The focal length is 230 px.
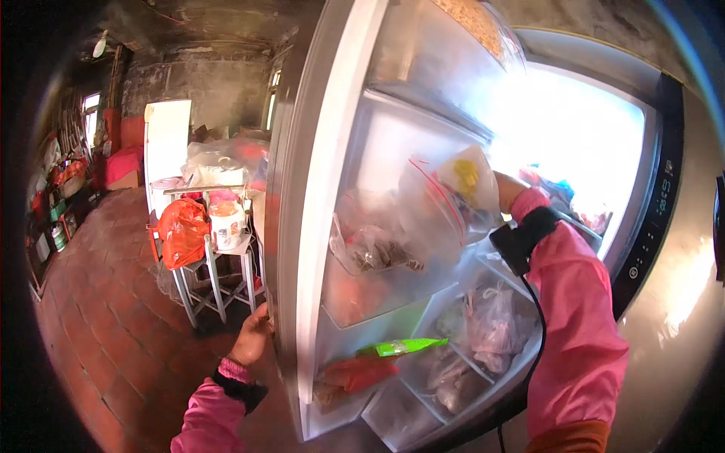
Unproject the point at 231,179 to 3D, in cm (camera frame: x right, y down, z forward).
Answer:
(-117.7, -38.9, 153.8)

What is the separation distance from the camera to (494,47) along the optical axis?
17.7 centimetres

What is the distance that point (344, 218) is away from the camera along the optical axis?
0.916 feet

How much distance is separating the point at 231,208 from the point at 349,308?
52.74 inches

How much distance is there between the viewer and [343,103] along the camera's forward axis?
17.9 cm

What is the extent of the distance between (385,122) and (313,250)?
7.04 inches

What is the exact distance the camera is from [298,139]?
19.7 cm

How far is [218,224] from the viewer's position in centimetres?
119.9

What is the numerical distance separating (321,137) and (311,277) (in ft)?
0.506

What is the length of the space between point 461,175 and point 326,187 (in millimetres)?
174

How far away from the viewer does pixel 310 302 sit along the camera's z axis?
271 mm

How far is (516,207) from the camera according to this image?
0.261 meters

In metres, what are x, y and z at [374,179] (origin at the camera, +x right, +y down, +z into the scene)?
(-0.007, -0.069, 0.323)

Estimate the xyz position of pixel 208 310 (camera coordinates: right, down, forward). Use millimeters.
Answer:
(-2025, 965, 2057)

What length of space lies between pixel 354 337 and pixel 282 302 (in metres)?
0.252

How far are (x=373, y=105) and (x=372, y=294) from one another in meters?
0.221

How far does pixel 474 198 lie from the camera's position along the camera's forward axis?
0.941ft

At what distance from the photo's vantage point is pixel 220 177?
1.535 m
